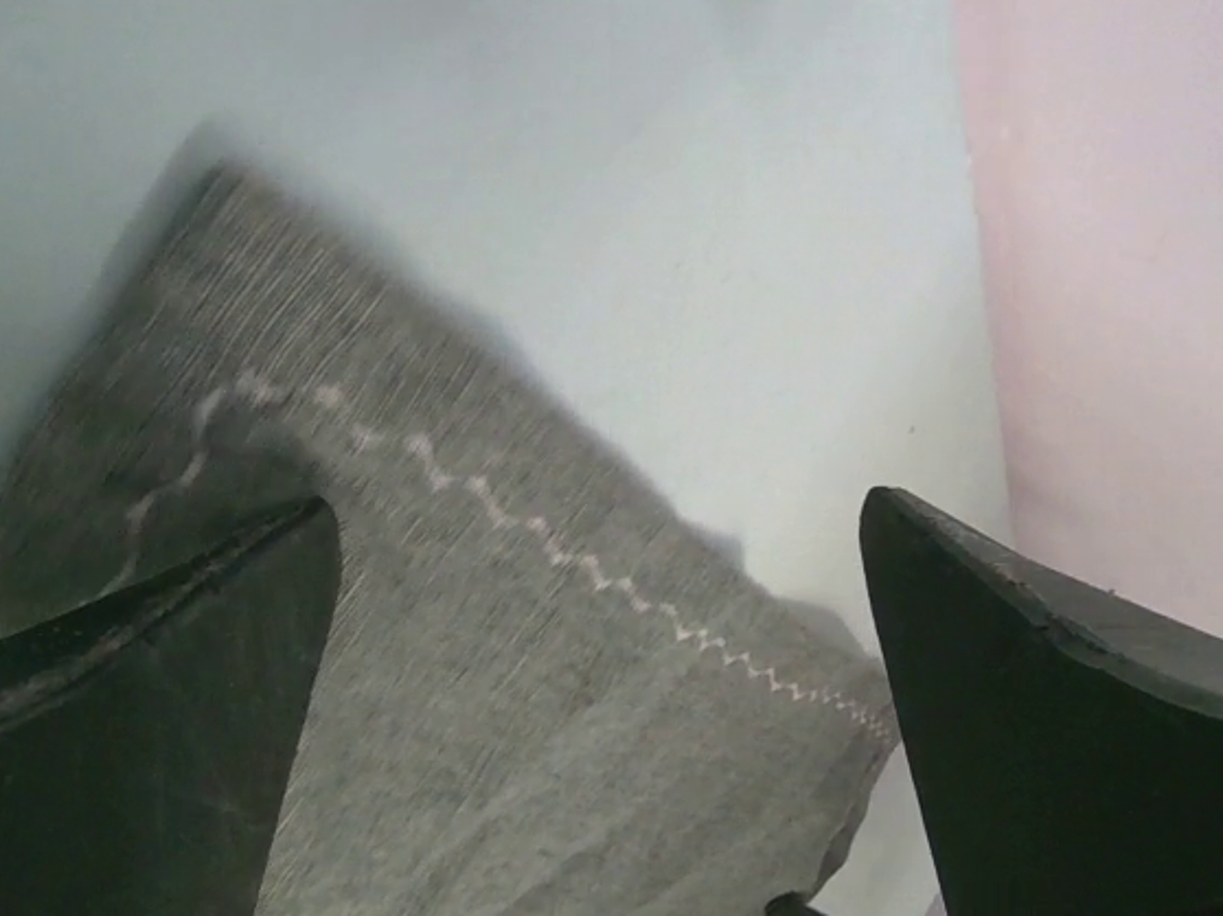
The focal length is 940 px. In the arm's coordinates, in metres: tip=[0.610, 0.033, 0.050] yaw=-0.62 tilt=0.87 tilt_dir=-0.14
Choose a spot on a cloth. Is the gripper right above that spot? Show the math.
Cloth: pixel (595, 741)
Going straight down, the gripper lands at: (463, 436)
Error right in the picture ≈ 0.036 m
Error up in the picture ≈ -0.113 m
Picture right, in the arm's axes = (cos(yaw), sin(yaw)) = (cos(-0.62), sin(-0.62)) = (0.814, -0.581)
Picture up, in the arm's axes = (-sin(yaw), cos(yaw)) = (0.581, 0.814)
Move = error right · picture right + error up · picture up = 0.036 · (0.814, -0.581) + (-0.113) · (0.581, 0.814) = (-0.036, -0.113) m
Target = tip + move = (0.610, 0.033) + (-0.036, -0.113) = (0.574, -0.080) m
Distance to move = √((-0.036)² + (-0.113)²) = 0.119 m
Lined up (within 0.02 m)? 0.119 ≥ 0.02, so no
